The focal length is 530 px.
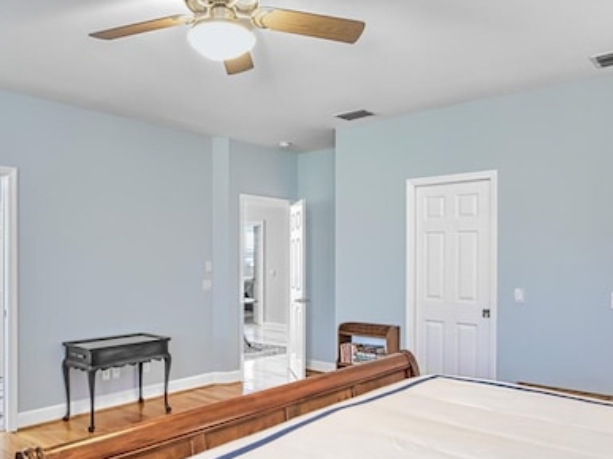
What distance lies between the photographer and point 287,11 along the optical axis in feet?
7.75

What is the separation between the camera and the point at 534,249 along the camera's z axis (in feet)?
13.2

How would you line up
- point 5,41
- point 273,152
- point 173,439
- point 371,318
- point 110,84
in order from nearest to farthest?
point 173,439, point 5,41, point 110,84, point 371,318, point 273,152

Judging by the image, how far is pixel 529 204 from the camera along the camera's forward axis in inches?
160

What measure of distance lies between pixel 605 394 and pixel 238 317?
11.6ft

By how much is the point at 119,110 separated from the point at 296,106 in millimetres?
1524

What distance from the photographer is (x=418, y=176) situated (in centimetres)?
471

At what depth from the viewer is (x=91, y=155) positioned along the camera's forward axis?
4.72 meters

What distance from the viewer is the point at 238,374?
5.70m

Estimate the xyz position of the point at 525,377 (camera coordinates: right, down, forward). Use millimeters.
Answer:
(1698, 1151, 3995)

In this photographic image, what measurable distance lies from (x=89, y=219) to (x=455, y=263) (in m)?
3.17

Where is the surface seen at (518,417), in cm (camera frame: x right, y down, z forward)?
(85, 75, 204)

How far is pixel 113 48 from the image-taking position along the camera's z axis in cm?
334

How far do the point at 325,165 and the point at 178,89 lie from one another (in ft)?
7.90

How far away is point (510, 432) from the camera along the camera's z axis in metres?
1.85

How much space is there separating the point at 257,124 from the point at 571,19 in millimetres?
2919

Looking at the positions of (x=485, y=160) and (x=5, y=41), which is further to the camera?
(x=485, y=160)

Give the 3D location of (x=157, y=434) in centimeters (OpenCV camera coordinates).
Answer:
(-48, 66, 169)

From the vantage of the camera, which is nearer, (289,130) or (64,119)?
(64,119)

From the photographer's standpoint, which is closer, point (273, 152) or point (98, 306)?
point (98, 306)

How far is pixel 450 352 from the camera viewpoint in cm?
448

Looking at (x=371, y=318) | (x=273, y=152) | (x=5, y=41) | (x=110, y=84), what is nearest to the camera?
(x=5, y=41)

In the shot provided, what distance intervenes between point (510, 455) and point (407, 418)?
46 centimetres
